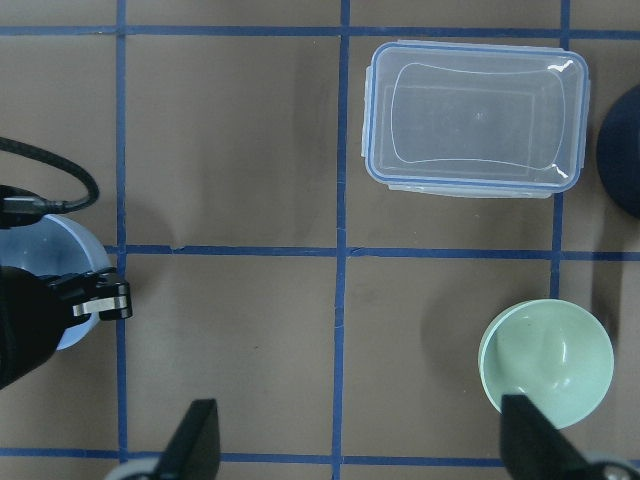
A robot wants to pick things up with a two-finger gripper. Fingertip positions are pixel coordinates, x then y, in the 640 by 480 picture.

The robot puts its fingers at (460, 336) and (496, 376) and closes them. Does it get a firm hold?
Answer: No

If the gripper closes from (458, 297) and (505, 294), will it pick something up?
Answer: No

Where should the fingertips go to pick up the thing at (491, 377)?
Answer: [[460, 346], [495, 346]]

